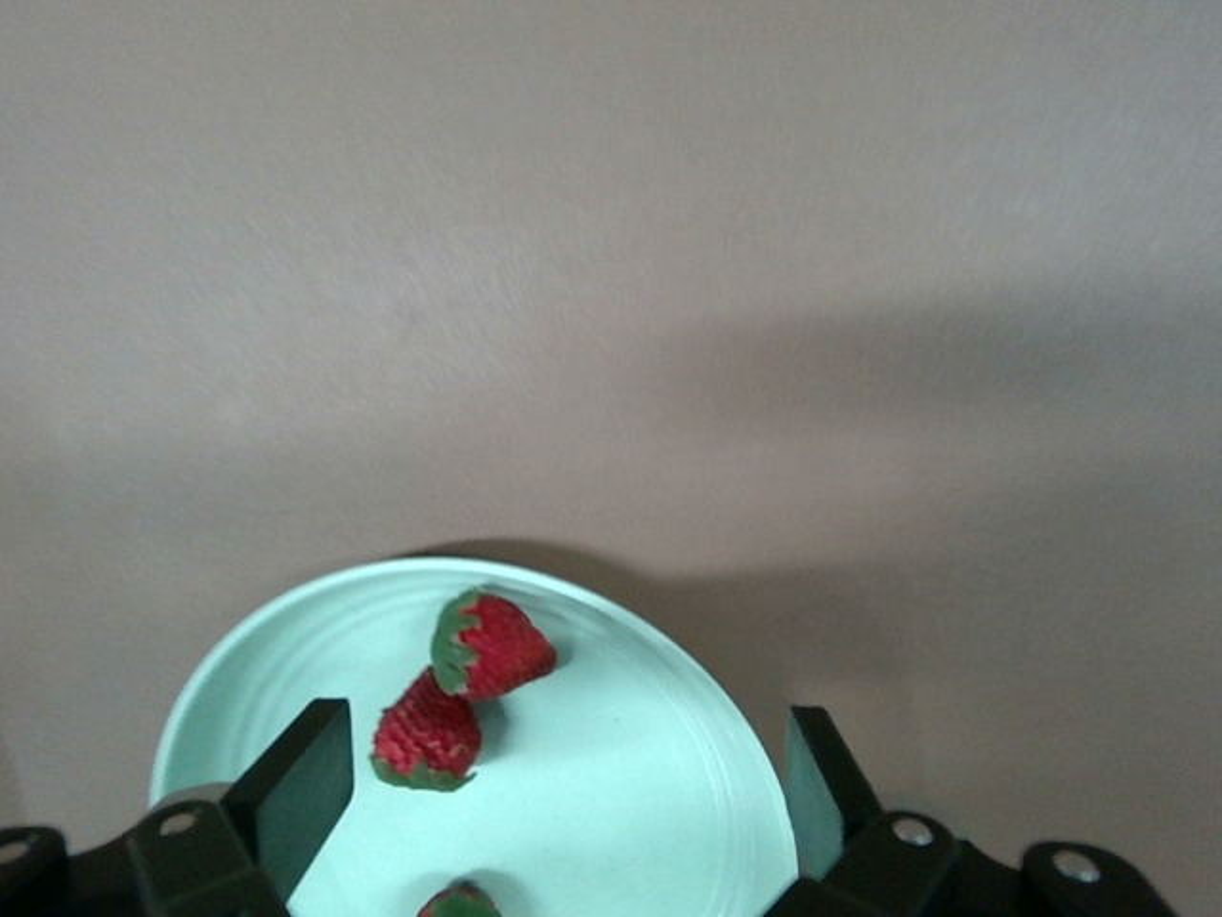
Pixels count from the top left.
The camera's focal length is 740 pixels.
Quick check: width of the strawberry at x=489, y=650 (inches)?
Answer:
1.1 inches
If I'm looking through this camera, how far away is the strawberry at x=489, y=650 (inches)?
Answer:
8.1 inches
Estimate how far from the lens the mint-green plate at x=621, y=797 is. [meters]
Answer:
0.234 meters
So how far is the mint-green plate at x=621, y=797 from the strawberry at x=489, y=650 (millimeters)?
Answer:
71 millimeters
